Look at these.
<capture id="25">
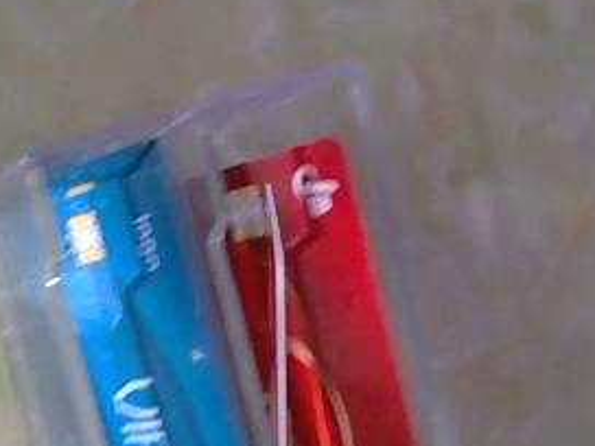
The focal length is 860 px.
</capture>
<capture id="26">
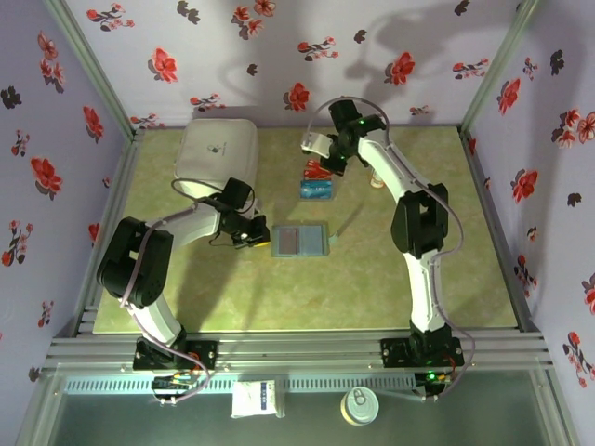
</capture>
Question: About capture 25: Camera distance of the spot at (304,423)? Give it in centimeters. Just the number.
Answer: 17.7

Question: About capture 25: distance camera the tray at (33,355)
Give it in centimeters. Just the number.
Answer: 20.9

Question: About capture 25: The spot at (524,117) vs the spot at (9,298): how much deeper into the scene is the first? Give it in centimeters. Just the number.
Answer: 4.1

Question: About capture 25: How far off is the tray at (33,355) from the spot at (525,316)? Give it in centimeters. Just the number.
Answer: 13.7

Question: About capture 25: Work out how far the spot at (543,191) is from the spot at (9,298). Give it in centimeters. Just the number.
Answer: 15.1

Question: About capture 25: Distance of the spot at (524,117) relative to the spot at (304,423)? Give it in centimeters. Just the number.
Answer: 12.1

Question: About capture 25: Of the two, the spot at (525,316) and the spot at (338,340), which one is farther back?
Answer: spot at (525,316)

